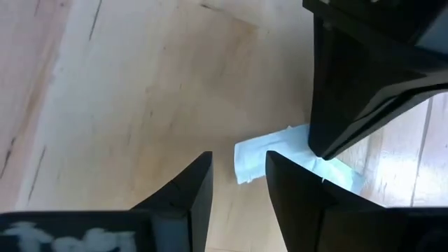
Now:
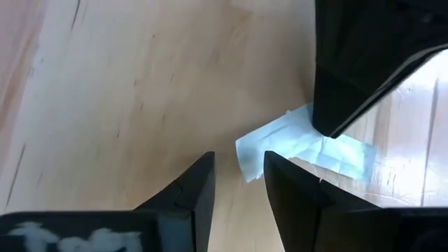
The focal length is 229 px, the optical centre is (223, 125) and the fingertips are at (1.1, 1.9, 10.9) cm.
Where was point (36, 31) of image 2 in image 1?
[57, 41]
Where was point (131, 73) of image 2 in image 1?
[142, 82]
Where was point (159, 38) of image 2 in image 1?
[169, 50]
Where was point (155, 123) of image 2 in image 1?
[162, 128]
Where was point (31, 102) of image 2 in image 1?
[52, 107]
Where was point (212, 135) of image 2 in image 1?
[214, 140]
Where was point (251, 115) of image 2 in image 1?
[251, 127]
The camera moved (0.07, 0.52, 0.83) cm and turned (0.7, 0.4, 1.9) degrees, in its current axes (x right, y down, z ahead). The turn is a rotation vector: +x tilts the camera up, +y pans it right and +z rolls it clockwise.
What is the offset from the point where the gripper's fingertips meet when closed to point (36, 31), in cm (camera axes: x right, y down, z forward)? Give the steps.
Match in image 1: (57, 41)
Lens distortion: small
Corrected for the turn = (57, 41) rotated by (-0.7, -0.4, -1.9) degrees = (53, 49)
Shift in y = 49 - 31 = 18 px
Pixels from centre = 49 - 125 = -76 px
Depth = (focal length * move down - pixels from centre * move ahead) / shift = (229 * 0.52 - (-76) * 0.83) / 18 = (119.08 - (-63.08)) / 18 = 182.16 / 18 = 10.1 cm
Right of the camera ≈ -8.4 cm
Down from the camera ≈ -4.2 cm
Offset = (right, down, depth) - fingertips = (-8.4, -4.2, 10.1) - (1.1, 1.9, 10.9) = (-9.5, -6.1, -0.8) cm
If I closed now, would that point be between the fingertips? no
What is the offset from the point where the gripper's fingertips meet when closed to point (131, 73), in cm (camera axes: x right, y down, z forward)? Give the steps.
Match in image 1: (142, 82)
Lens distortion: small
Corrected for the turn = (142, 82) rotated by (-0.7, -0.4, -1.9) degrees = (139, 88)
Shift in y = 88 - 73 = 15 px
Pixels from centre = 88 - 125 = -37 px
Depth = (focal length * move down - pixels from centre * move ahead) / shift = (229 * 0.52 - (-37) * 0.83) / 15 = (119.08 - (-30.71)) / 15 = 149.79 / 15 = 10.0 cm
Right of the camera = (x - centre x) * depth / focal length = (131 - 223) * 10.0 / 229 = -4.0 cm
Down from the camera = (y - centre y) * depth / focal length = (73 - 125) * 10.0 / 229 = -2.3 cm
Offset = (right, down, depth) - fingertips = (-4.0, -2.3, 10.0) - (1.1, 1.9, 10.9) = (-5.1, -4.2, -0.9) cm
If I closed now, would that point be between the fingertips? no
